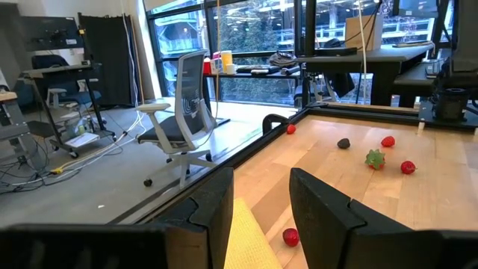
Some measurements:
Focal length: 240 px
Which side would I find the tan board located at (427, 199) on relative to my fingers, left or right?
right
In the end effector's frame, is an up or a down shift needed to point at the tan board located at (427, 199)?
down
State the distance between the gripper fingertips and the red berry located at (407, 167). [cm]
44.5
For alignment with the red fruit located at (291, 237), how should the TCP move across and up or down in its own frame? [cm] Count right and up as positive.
(+5.4, -17.4)
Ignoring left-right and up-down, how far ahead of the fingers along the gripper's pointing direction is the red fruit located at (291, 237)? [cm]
15.1
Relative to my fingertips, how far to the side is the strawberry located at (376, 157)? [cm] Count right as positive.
+24.8
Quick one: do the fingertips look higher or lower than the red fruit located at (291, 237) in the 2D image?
Higher.
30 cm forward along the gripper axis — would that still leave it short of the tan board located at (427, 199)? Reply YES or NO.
NO.
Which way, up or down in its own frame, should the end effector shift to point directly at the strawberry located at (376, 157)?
down
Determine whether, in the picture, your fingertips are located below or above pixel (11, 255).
Above.
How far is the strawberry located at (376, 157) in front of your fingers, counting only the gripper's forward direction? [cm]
32.4
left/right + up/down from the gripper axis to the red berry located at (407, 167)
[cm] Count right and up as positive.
(+29.5, -14.9)
